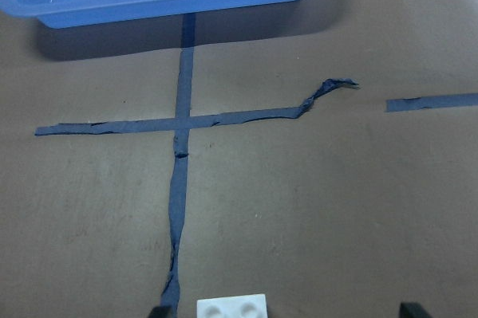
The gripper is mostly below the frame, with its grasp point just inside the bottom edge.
To line the gripper up with the blue tray at (61, 8), it should move 15.3 cm left and 16.9 cm up.
For the fingertips to be even with the blue tray at (61, 8), the arm must advance 12.5 cm.
